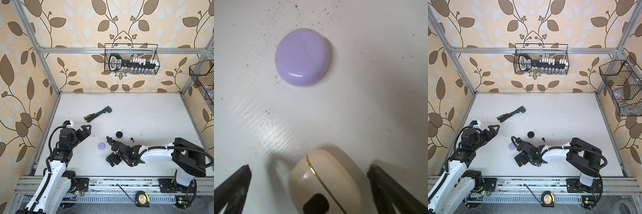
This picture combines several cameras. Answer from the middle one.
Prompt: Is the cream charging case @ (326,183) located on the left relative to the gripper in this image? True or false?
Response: false

